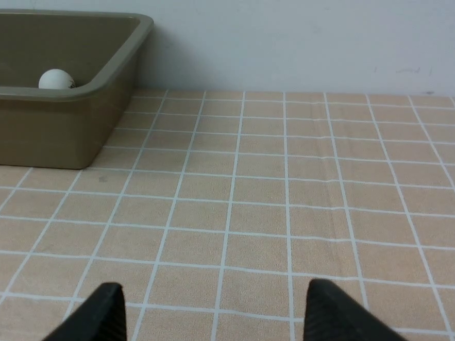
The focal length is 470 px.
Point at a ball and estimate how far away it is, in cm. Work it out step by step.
Pixel: (55, 79)
Opposite edges: (39, 79), (72, 79)
Apparent size = 72 − 39 = 33 px
True size ≈ 3.7 cm
Depth = focal length × true size / apparent size = 470 × 3.7 / 33 = 52.7 cm
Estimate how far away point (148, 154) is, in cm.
46.2
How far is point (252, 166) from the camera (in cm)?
44.1
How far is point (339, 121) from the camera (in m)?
0.51
